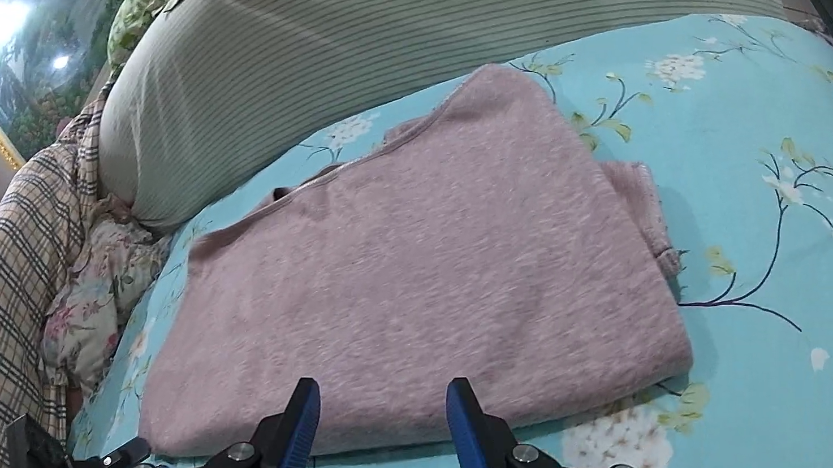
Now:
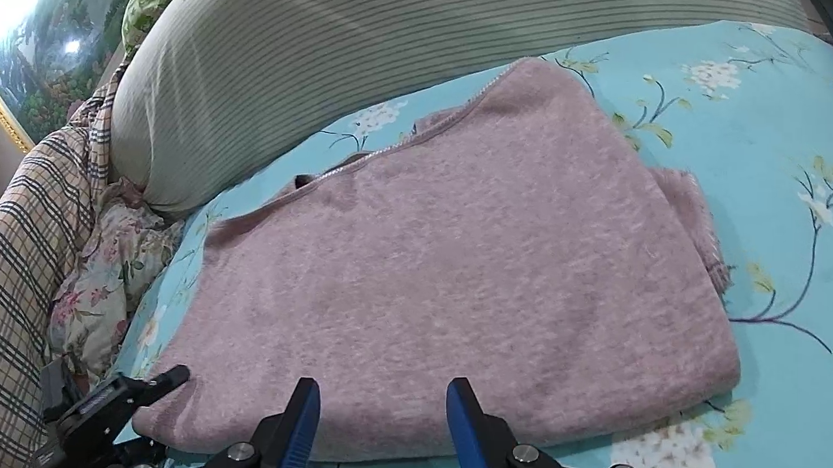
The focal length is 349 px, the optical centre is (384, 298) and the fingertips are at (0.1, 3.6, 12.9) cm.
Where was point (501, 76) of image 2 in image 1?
[464, 83]
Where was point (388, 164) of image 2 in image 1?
[358, 174]
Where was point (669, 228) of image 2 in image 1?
[614, 218]
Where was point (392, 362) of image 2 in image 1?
[353, 357]
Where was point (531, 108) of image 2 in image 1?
[492, 113]
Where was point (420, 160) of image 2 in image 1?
[388, 169]
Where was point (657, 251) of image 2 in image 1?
[602, 241]
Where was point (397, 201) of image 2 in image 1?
[366, 209]
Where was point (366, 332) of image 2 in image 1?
[331, 332]
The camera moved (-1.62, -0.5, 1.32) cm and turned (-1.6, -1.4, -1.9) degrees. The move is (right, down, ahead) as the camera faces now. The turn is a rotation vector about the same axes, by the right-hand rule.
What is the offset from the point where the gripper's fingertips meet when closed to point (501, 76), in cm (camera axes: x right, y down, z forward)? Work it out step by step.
Same point in image 1: (464, 83)
Lens distortion: too large to triangulate
Depth ≈ 23.2 cm
Right of the camera ≈ 9.6 cm
Down from the camera ≈ -18.3 cm
Offset = (right, down, depth) - fingertips = (9.6, -18.3, 23.2) - (0.1, 3.6, 12.9) = (9.5, -21.9, 10.3) cm
Between the fingers? no
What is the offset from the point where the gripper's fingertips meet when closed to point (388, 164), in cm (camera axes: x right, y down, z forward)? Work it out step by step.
Same point in image 1: (358, 174)
Lens distortion: too large to triangulate
Depth ≈ 29.2 cm
Right of the camera ≈ 0.4 cm
Down from the camera ≈ -11.8 cm
Offset = (right, down, depth) - fingertips = (0.4, -11.8, 29.2) - (0.1, 3.6, 12.9) = (0.3, -15.4, 16.3) cm
Between the fingers? no
